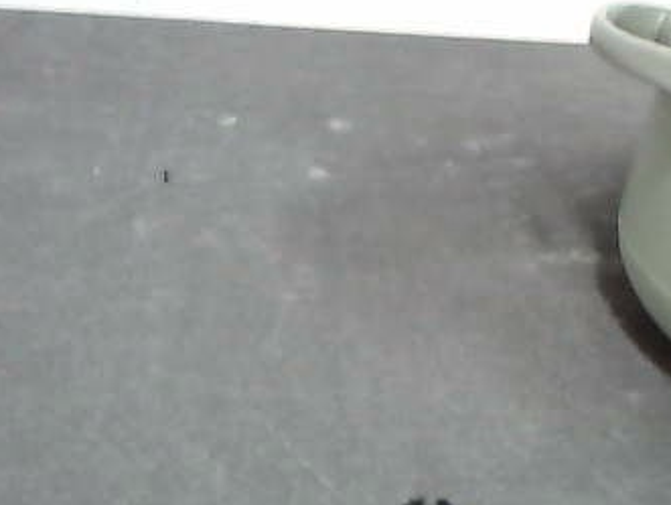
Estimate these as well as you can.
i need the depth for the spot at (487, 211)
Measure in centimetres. 47.0
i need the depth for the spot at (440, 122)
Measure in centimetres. 57.4
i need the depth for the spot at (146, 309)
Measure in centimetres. 37.6
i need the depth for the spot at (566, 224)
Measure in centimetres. 46.4
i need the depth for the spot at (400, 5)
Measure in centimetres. 72.9
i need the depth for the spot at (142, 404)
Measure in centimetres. 32.5
